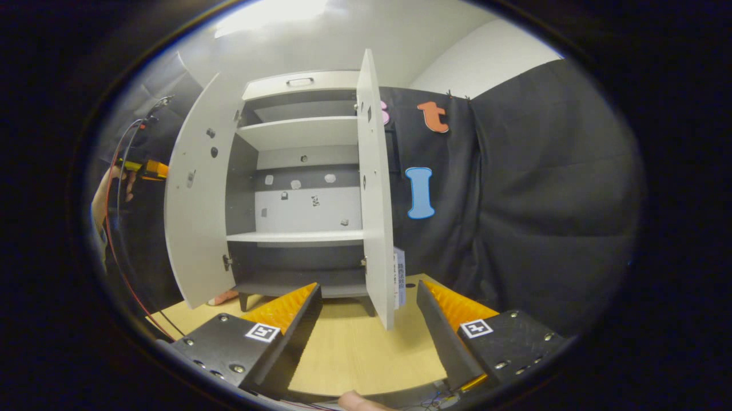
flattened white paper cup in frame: No
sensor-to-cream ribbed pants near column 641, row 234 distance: Not in frame
pixel column 465, row 128 vs the wooden floor near column 354, row 348 nearer camera: The wooden floor near column 354, row 348
pixel column 310, row 192 camera depth: 806 millimetres
